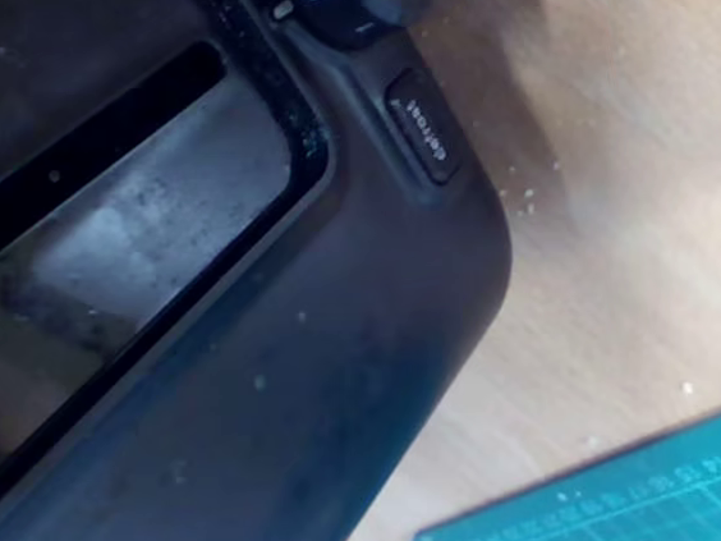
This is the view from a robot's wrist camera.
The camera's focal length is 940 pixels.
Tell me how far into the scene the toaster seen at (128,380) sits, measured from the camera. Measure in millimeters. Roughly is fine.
183

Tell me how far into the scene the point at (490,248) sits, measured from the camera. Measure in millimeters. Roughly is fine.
278

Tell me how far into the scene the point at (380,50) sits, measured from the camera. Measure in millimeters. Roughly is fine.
247

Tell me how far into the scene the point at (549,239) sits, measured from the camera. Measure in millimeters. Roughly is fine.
330

